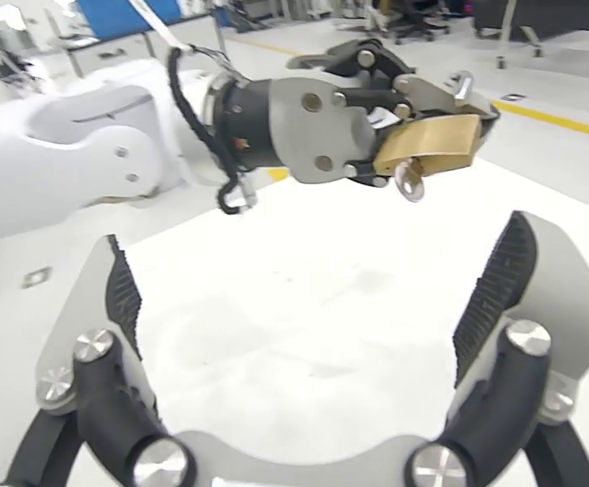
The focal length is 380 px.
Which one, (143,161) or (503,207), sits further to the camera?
(503,207)

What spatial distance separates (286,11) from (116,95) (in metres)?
6.298

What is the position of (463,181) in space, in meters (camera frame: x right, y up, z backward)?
(0.243, 0.090, -0.522)

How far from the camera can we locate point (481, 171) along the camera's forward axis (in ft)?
1.737

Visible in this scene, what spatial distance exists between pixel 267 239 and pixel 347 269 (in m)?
0.133

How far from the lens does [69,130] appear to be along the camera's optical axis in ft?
0.840

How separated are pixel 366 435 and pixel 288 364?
95 millimetres

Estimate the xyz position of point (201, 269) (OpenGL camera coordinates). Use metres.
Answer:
(-0.117, -0.031, -0.515)

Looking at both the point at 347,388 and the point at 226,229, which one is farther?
the point at 226,229

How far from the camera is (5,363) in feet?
4.212

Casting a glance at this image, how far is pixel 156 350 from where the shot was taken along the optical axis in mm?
421

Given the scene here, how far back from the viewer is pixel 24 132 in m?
0.231

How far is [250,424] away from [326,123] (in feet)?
0.835

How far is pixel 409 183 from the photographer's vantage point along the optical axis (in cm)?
21.5

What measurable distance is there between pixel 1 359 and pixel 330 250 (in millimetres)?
1395

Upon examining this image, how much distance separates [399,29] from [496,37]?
127.0cm

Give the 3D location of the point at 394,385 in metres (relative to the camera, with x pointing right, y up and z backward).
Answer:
(0.088, -0.115, -0.325)

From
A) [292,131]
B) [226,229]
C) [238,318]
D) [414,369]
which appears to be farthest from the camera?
[226,229]

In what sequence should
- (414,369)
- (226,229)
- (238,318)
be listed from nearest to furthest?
(414,369) → (238,318) → (226,229)

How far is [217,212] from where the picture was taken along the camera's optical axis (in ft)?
2.034

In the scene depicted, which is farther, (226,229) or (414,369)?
(226,229)

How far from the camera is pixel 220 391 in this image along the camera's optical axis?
0.362 m

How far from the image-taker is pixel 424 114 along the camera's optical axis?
8.03 inches
